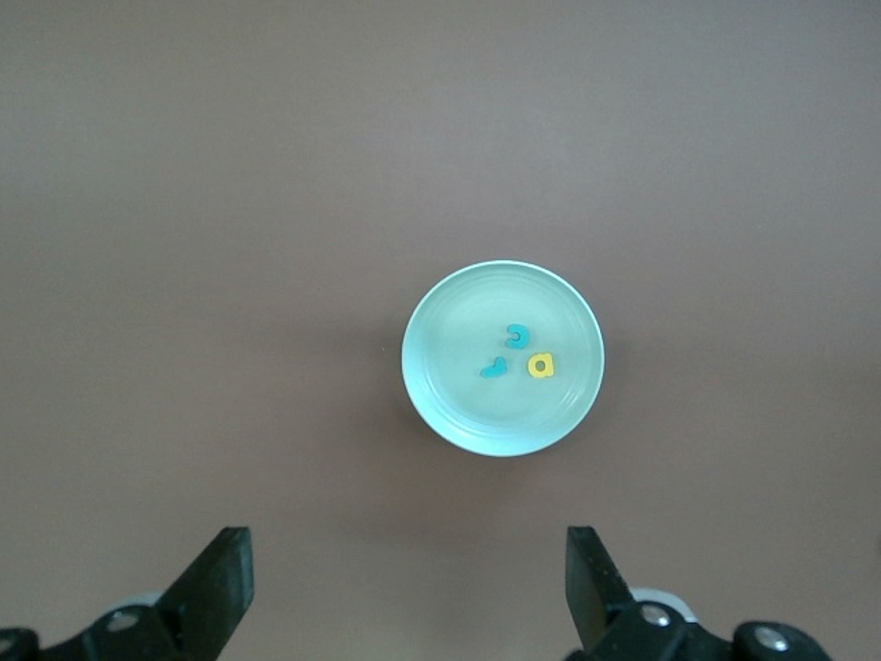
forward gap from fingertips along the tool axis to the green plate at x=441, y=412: 38.4 centimeters
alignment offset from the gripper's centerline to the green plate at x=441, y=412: 0.6 centimeters right, 5.0 centimeters down
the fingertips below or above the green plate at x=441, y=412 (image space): below
